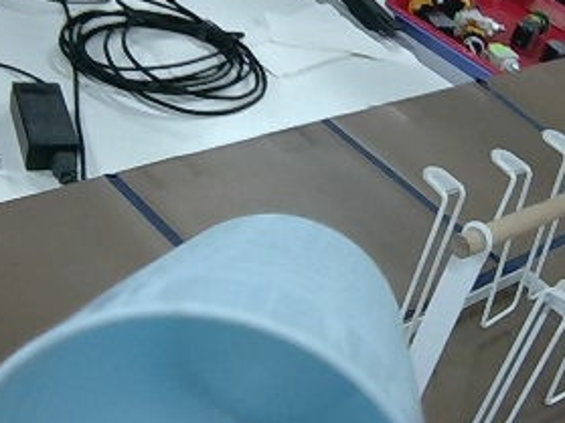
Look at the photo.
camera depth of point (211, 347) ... 0.214 m
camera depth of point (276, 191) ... 0.798 m
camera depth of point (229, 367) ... 0.216 m
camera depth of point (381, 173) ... 0.859 m
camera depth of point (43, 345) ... 0.149 m
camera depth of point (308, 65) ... 1.149 m
